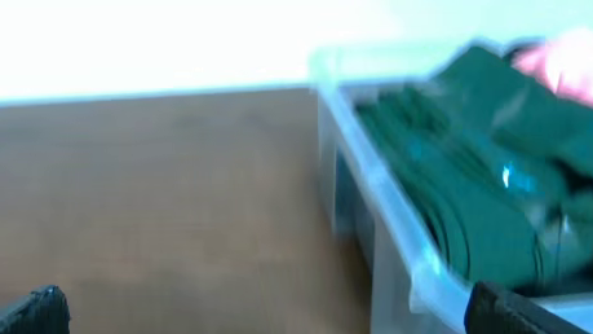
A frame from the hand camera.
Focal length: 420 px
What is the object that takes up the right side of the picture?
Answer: It is a pale, open-topped bin with soft-looking material inside.
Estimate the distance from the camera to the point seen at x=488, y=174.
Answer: 216 mm
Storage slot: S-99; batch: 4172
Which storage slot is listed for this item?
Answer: S-99
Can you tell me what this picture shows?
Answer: It is a blurry close view of a pale open bin holding crumpled dark green material and something pink, beside a plain brown surface, with dark gripper tips at the lower corners.
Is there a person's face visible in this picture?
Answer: No, there isn't.
